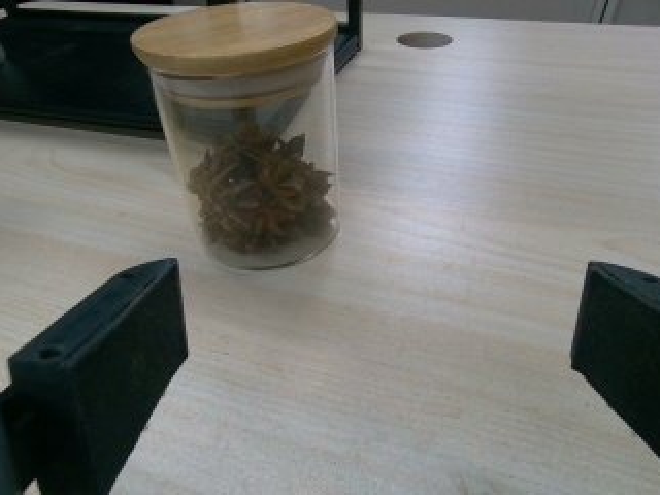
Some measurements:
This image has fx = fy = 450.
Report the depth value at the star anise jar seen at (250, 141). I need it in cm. 14.8 centimetres
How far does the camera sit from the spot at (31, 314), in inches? 6.7 inches
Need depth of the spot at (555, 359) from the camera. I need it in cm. 14.5 centimetres
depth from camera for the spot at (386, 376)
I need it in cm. 14.4 centimetres
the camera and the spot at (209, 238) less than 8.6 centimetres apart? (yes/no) no
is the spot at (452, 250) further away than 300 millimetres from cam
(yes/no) no
